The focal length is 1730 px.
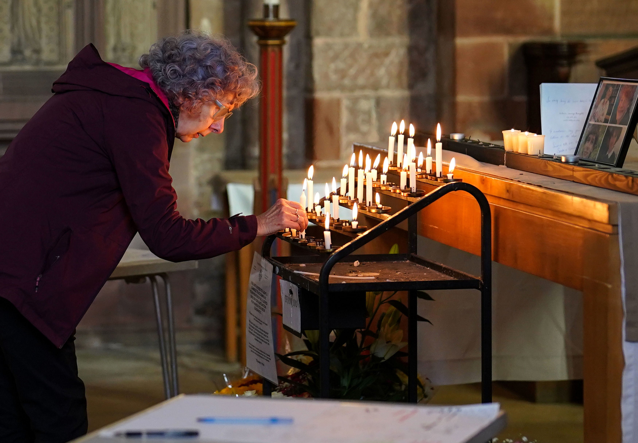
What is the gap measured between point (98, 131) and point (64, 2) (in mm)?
5088

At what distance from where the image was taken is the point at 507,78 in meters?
8.67

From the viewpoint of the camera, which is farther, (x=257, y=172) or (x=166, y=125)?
(x=257, y=172)

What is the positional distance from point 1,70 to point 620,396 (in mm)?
5823

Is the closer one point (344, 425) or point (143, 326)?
point (344, 425)

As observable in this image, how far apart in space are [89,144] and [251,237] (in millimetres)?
460

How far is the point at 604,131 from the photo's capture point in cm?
429

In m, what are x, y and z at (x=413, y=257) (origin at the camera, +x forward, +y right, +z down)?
(4.68, 0.25, 0.10)

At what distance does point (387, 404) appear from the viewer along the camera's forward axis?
2.47 metres

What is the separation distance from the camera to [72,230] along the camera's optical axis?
155 inches

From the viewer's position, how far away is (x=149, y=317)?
30.5 ft

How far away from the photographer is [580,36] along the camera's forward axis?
856 cm

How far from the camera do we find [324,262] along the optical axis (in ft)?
12.2

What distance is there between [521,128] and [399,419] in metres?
6.46

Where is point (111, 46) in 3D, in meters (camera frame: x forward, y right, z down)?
(8.94, -1.07, -0.90)

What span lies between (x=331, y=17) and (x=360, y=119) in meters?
0.59

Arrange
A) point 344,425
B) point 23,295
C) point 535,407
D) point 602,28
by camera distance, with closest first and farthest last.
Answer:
1. point 344,425
2. point 23,295
3. point 535,407
4. point 602,28

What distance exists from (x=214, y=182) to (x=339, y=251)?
18.3 ft

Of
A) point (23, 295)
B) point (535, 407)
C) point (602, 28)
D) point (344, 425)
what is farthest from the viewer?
point (602, 28)

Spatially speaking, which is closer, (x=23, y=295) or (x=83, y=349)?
(x=23, y=295)

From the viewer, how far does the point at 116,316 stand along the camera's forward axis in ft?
30.2

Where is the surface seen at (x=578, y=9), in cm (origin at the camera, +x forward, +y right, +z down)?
(852, 127, -104)

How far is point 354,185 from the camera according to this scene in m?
4.72
